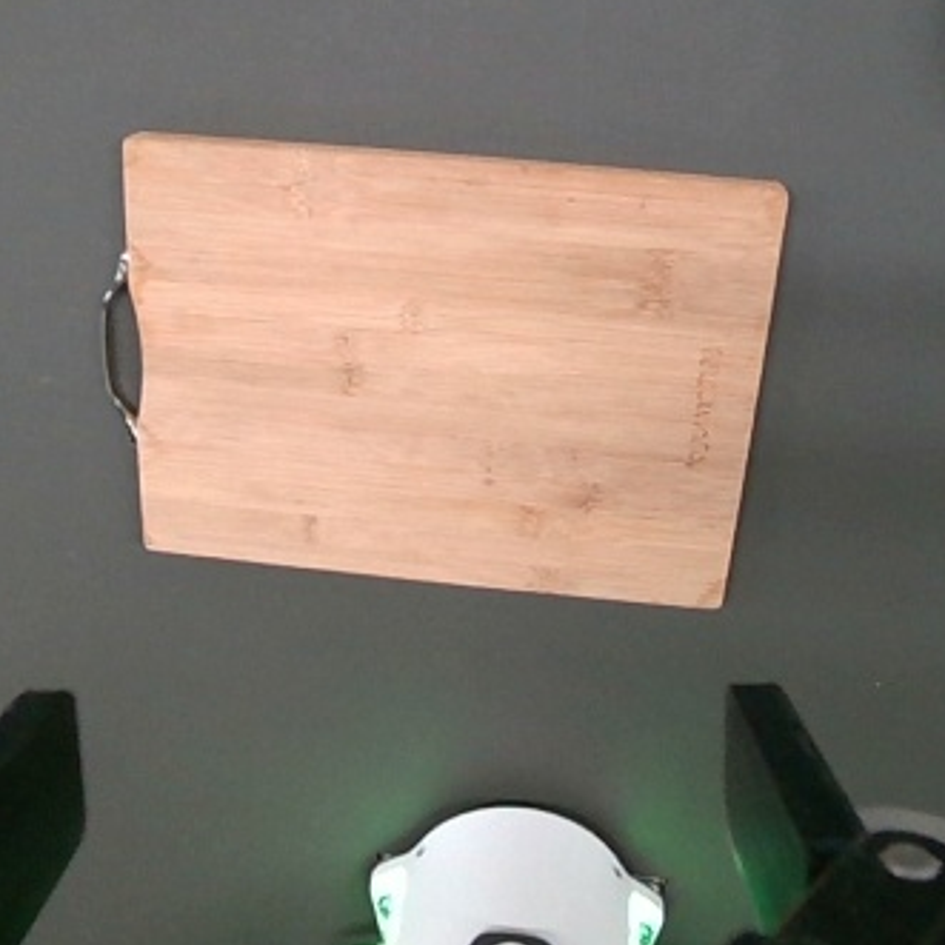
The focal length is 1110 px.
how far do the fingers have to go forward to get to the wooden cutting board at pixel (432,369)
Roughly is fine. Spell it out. Four hundred fifteen millimetres.
